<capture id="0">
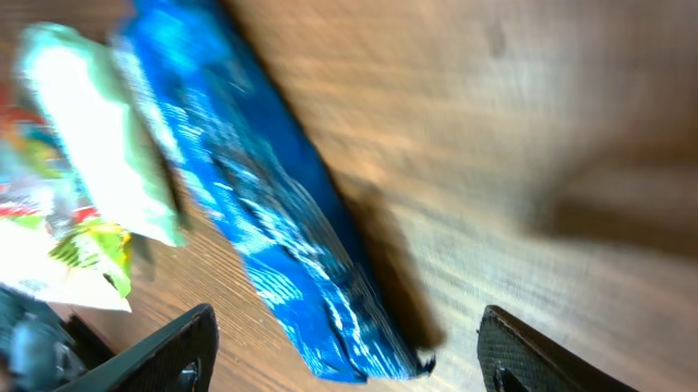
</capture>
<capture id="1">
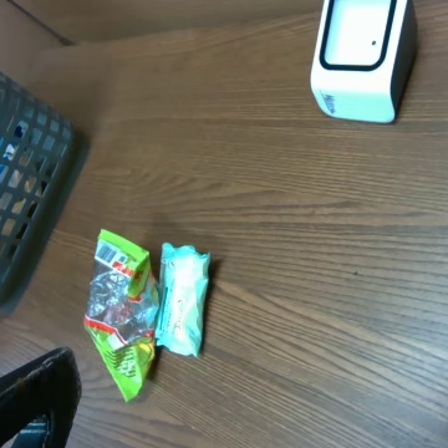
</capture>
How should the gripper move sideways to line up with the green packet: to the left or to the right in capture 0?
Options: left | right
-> left
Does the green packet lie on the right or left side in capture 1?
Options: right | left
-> left
